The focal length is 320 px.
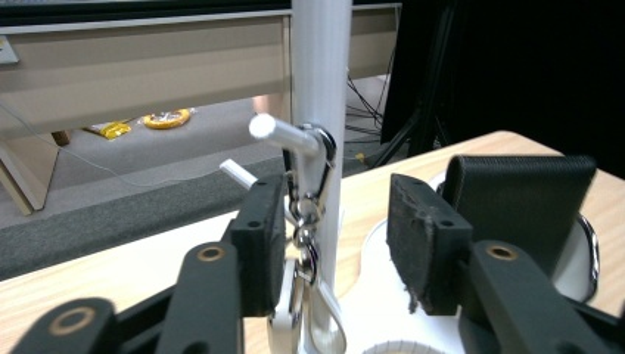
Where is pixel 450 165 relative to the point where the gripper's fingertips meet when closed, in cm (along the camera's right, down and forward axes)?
(8.6, -1.5, 10.8)

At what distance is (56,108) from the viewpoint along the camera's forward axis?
4.022 ft

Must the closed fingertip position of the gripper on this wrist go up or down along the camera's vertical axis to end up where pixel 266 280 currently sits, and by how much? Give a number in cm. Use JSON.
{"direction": "down", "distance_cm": 1.8}

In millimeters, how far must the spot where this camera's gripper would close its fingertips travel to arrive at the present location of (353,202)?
296

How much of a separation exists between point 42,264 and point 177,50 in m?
0.94

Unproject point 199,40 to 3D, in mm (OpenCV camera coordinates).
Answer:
(-485, -587, 1368)

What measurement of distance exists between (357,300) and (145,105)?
141.8 cm

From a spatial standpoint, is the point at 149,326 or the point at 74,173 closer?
the point at 149,326

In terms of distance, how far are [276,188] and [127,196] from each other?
5.124ft

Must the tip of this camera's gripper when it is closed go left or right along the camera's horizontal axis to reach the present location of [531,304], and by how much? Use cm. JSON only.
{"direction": "right", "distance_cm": 2.7}

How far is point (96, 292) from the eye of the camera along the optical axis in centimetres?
29.0

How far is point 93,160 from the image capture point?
166.8 centimetres

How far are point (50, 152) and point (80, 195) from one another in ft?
1.30

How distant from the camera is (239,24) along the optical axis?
55.94 inches

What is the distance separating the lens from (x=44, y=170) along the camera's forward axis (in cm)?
148.6

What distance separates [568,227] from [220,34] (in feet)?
4.83

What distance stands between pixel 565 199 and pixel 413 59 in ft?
3.95

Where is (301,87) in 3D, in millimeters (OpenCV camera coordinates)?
(-4, -33, 117)

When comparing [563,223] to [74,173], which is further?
[74,173]

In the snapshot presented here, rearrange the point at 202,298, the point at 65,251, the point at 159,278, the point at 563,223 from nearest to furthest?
the point at 202,298
the point at 563,223
the point at 159,278
the point at 65,251

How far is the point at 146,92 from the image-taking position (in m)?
1.36

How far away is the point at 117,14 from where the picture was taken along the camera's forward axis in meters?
0.97

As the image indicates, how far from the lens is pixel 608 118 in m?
0.86

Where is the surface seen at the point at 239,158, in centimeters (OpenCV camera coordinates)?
(-39.5, -10.1, 173.1)

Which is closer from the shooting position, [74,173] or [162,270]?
[162,270]

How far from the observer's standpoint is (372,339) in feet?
0.80

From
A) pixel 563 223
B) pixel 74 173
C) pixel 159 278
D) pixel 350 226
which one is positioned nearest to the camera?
pixel 563 223
